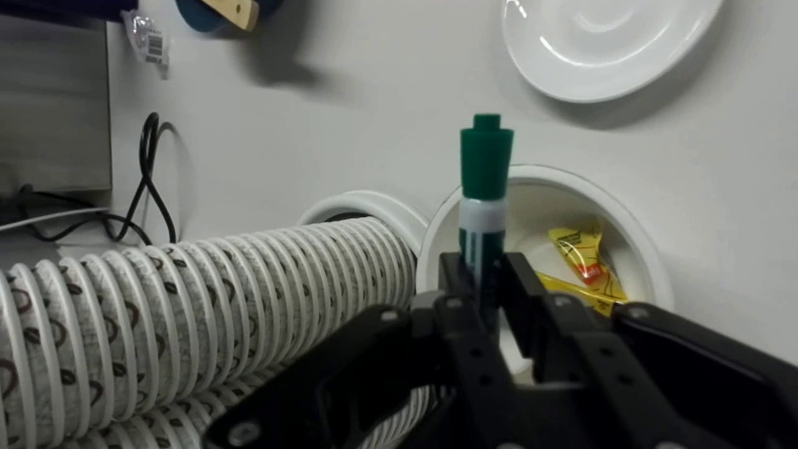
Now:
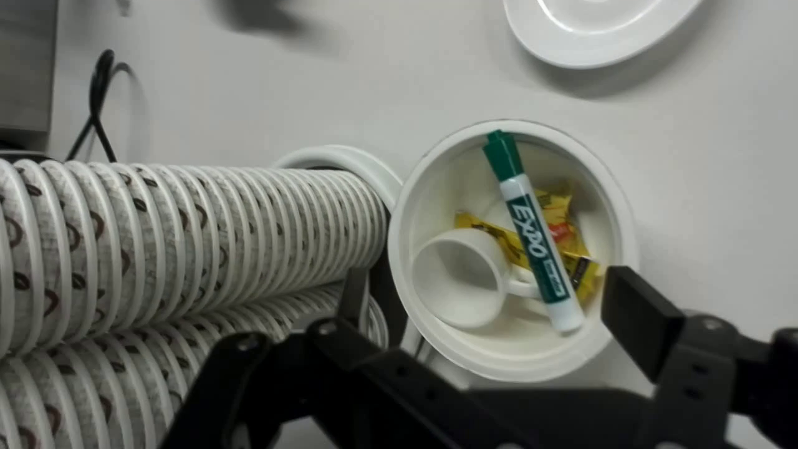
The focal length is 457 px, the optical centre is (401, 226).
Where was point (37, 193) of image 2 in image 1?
[78, 291]
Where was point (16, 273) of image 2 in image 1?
[62, 370]
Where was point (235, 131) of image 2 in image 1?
[269, 181]
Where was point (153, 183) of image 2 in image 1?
[183, 263]
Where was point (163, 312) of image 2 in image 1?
[202, 384]
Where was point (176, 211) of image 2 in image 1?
[204, 288]
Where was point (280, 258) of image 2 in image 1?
[309, 318]
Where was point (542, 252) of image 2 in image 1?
hidden
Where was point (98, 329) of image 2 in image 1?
[144, 406]
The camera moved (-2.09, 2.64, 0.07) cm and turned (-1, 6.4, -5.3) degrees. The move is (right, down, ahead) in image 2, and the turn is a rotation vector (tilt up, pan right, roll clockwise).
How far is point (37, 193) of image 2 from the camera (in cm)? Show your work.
In image 1: (78, 291)
Lens distortion: small
Corrected for the turn = (78, 291) rotated by (1, -6.4, 5.3) degrees = (-10, 253)
Shift in y = 253 - 193 = 60 px
Pixels from centre = 253 - 226 = 27 px
Depth = (focal length * move down - pixels from centre * move ahead) / shift = (457 * 2.64 - 27 * 0.07) / 60 = (1206.48 - 1.89) / 60 = 1204.59 / 60 = 20.1 cm
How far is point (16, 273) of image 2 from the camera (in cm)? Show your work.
In image 1: (62, 370)
Lens distortion: small
Corrected for the turn = (62, 370) rotated by (1, -6.4, 5.3) degrees = (-36, 338)
Shift in y = 338 - 273 = 65 px
Pixels from centre = 338 - 226 = 112 px
Depth = (focal length * move down - pixels from centre * move ahead) / shift = (457 * 2.64 - 112 * 0.07) / 65 = (1206.48 - 7.84) / 65 = 1198.64 / 65 = 18.4 cm
